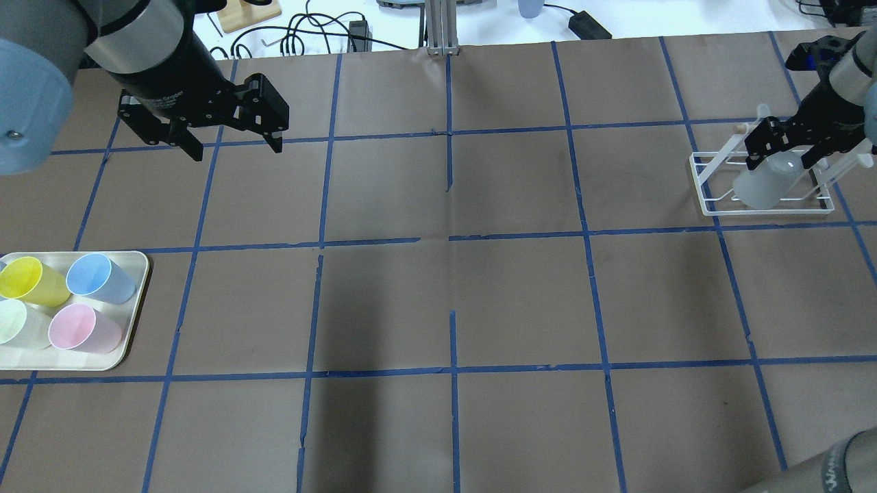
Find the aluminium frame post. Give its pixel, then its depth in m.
(441, 15), 0.970 m
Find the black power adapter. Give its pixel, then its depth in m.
(584, 27), 1.155 m
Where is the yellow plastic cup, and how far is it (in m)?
(24, 278), 0.844 m
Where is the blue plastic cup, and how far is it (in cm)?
(93, 275), 84.9 cm
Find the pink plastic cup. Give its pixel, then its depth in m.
(75, 326), 0.811 m
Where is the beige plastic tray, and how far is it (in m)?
(12, 357), 0.830 m
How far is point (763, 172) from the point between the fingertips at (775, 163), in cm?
3.0
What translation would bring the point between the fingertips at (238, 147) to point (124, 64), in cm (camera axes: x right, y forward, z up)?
-0.8, -18.4, 2.4
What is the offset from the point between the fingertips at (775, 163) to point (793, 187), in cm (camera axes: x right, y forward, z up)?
12.8, 13.6, -2.2
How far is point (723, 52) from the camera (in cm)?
103.0
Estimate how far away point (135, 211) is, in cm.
94.6
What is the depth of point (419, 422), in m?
0.75
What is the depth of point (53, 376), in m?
0.81
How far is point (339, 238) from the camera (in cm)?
89.9
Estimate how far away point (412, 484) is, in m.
0.72
